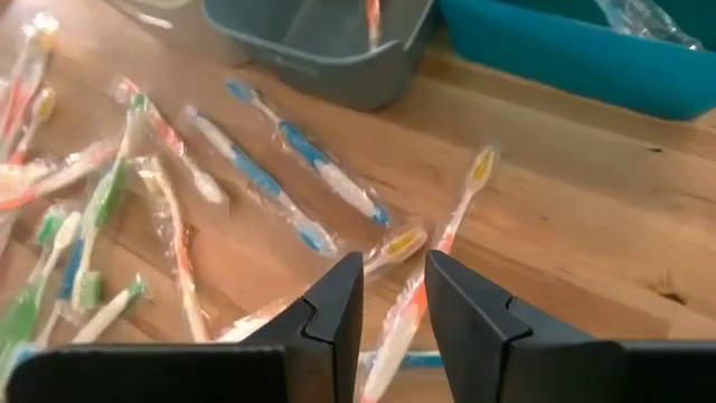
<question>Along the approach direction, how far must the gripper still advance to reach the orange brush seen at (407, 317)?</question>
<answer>0.083 m</answer>
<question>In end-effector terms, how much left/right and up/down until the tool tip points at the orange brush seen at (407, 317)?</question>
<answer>Right by 0.015 m; down by 0.085 m</answer>
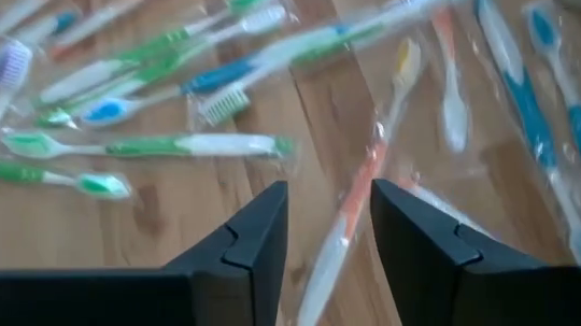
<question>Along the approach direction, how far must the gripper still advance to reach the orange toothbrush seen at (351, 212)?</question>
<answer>0.072 m</answer>
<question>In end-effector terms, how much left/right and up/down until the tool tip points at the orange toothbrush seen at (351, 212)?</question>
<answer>Right by 0.017 m; down by 0.054 m</answer>
